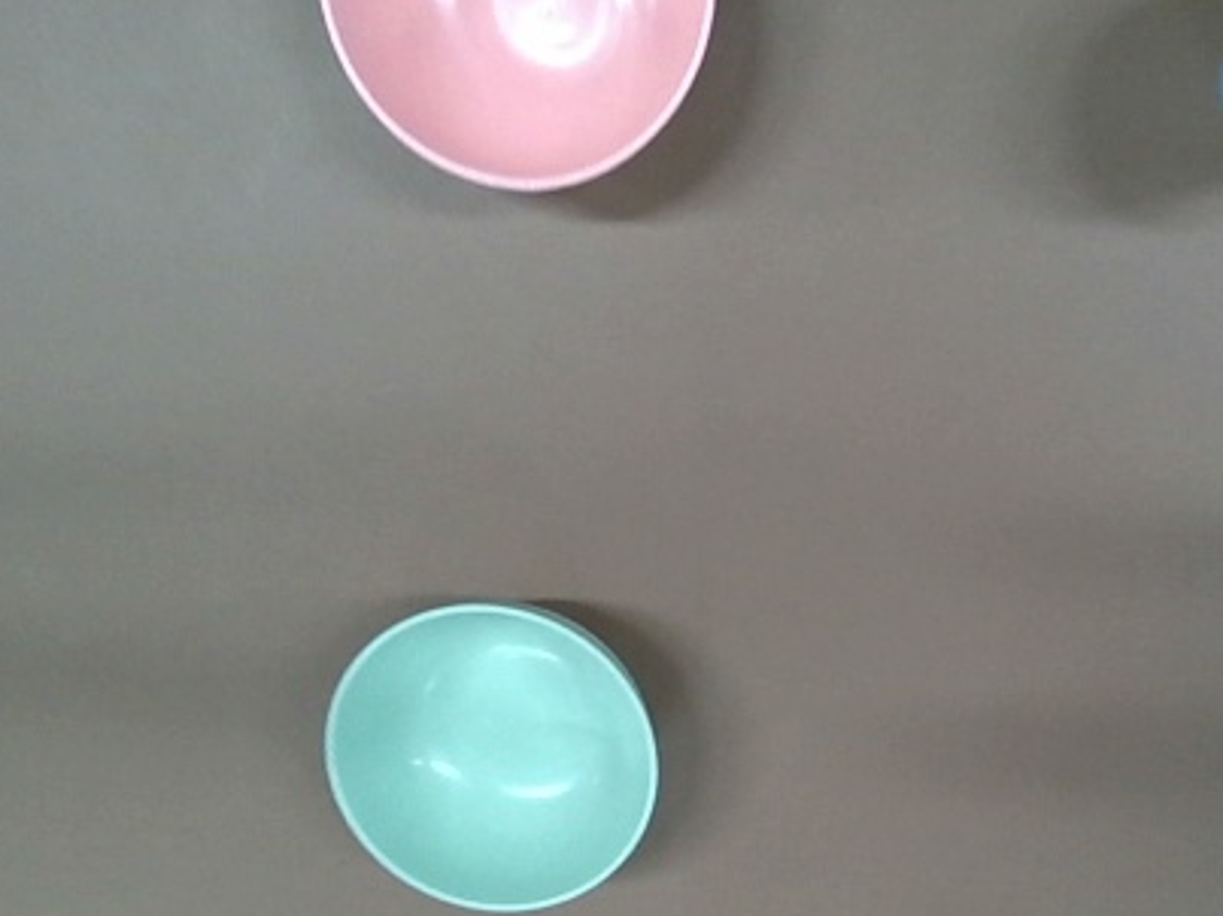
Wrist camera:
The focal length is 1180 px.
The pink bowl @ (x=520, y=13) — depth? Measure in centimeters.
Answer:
about 43.6 cm
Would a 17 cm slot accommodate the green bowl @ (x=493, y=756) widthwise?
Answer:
yep
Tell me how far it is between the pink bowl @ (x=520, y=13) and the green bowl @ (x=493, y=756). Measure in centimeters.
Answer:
about 30.5 cm
